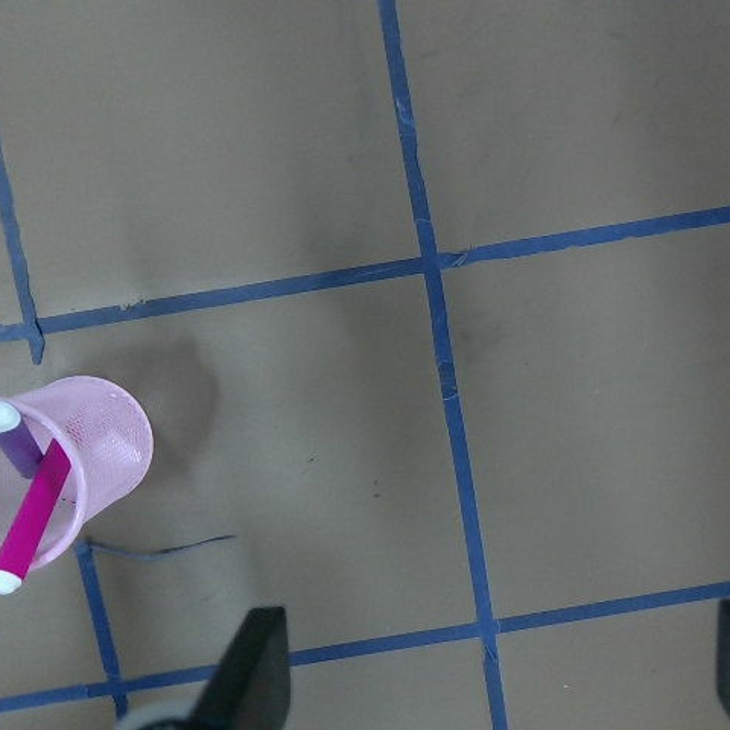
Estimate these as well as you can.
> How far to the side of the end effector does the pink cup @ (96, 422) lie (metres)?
Left by 0.203 metres
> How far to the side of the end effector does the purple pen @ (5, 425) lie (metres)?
Left by 0.219 metres
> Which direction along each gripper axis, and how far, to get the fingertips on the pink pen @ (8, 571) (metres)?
Left by 0.214 metres, down by 0.056 metres, forward by 0.159 metres
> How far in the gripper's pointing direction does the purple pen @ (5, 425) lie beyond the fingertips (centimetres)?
17.3 centimetres
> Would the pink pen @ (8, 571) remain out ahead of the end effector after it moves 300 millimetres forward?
No
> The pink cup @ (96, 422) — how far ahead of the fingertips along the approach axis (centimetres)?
22.6 centimetres
